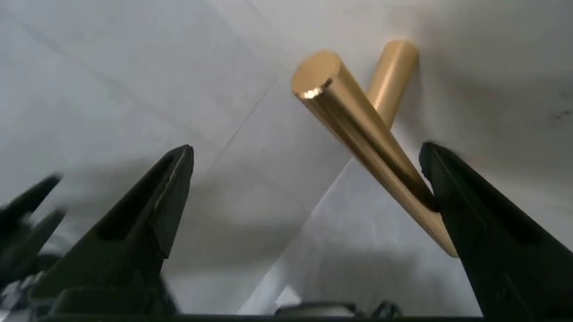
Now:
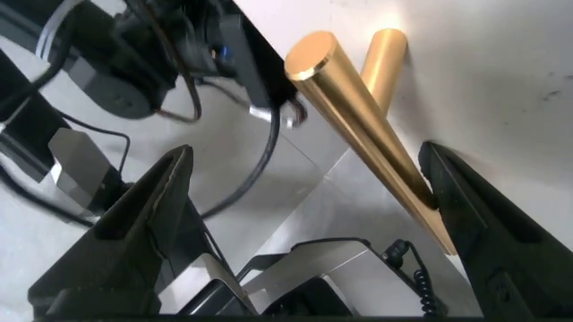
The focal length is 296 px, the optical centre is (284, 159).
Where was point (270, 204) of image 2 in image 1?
[256, 255]
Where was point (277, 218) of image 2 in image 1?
[261, 269]
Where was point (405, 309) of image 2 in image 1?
out of view
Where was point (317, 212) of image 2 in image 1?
[305, 261]
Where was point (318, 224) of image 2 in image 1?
[307, 274]
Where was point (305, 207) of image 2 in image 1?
[293, 256]
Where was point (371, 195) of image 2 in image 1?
[359, 243]
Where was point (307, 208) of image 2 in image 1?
[295, 257]
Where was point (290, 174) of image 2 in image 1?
[276, 225]
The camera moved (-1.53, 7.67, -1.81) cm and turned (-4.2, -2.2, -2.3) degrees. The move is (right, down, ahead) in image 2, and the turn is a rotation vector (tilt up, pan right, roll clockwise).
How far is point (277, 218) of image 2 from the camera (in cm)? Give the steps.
Same point in image 1: (261, 269)
Lens distortion: small
Without the rotation = (261, 269) rotated by (4.2, 2.2, 2.3) degrees = (269, 244)
Parallax in y = 244 − 218 = 26 px
Pixels from centre = 244 − 159 = 85 px
Depth = (focal length × move down − pixels from centre × move ahead) / parallax = (296 × 7.67 − 85 × (-1.81)) / 26 = (2270.32 − (-153.85)) / 26 = 2424.17 / 26 = 93.2 cm
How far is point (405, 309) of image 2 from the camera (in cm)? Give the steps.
Same point in image 1: out of view, so can't triangulate
Depth ≈ 63.4 cm
